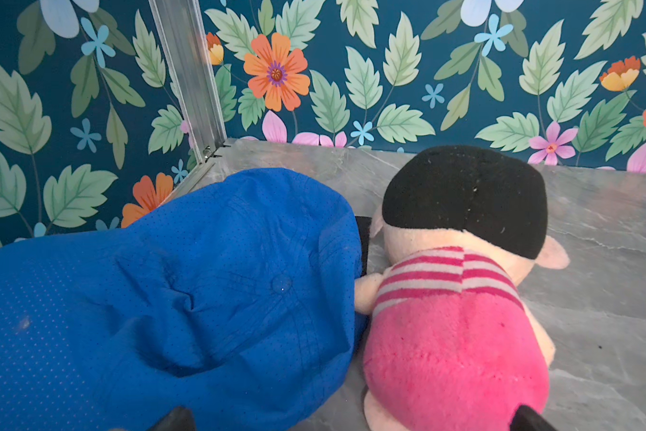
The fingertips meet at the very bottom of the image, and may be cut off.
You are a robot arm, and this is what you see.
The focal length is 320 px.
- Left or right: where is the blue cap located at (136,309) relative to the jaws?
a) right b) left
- b) left
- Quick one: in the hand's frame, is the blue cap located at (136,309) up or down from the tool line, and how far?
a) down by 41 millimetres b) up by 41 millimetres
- a) down by 41 millimetres
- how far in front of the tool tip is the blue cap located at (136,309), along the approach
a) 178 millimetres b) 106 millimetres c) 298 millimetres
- b) 106 millimetres
